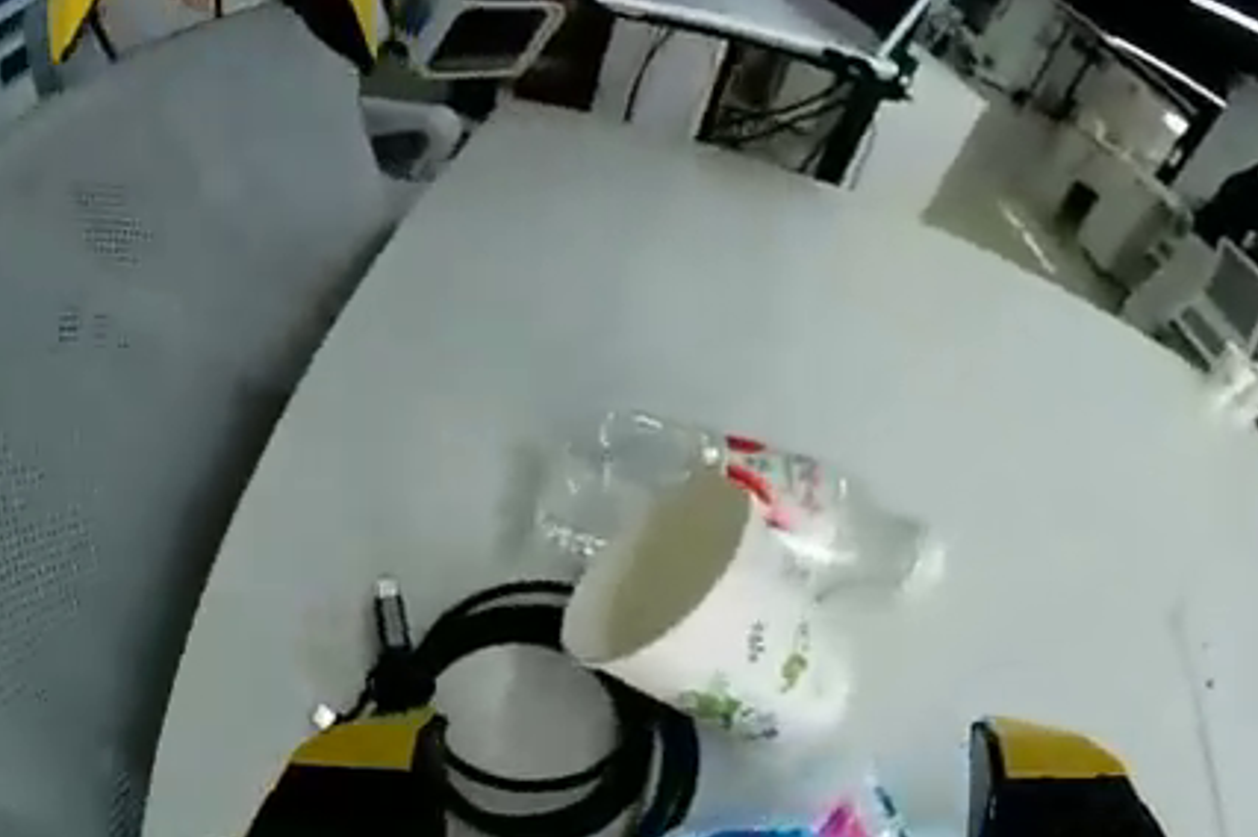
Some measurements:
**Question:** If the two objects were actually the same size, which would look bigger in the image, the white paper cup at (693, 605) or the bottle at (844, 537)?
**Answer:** the white paper cup

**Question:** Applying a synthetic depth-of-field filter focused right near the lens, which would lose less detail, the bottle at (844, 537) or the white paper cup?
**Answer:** the white paper cup

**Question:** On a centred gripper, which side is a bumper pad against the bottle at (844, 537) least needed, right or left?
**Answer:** left

